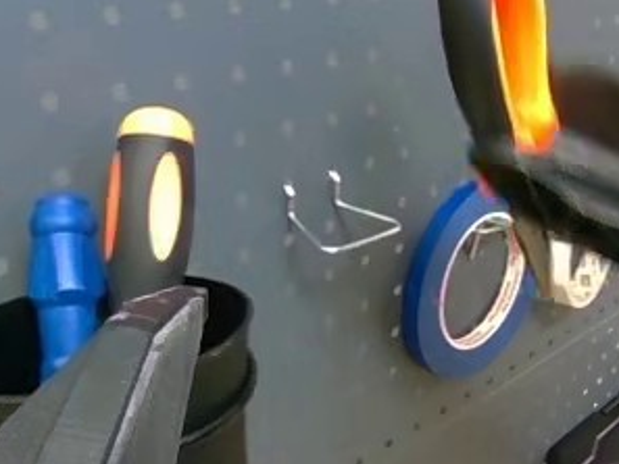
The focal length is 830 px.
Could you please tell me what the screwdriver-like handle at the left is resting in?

A black cup-like holder.

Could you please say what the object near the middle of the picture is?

An empty metal wire hook.

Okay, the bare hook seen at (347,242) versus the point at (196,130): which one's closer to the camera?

the point at (196,130)

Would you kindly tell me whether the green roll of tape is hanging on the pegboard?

The hanging roll is blue, not green.

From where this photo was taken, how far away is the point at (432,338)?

approx. 0.419 m

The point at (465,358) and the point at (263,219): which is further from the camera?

the point at (465,358)

